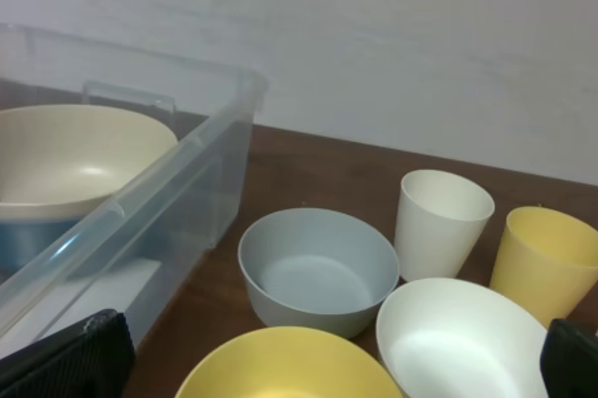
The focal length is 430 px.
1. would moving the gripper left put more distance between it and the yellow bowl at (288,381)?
No.
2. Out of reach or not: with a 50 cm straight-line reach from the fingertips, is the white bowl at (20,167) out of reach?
No.
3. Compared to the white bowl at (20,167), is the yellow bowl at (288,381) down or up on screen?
down
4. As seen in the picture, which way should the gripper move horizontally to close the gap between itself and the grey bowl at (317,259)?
left
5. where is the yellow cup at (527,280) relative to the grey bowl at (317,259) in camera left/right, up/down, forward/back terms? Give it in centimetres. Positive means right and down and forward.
[15.4, 0.5, -6.9]
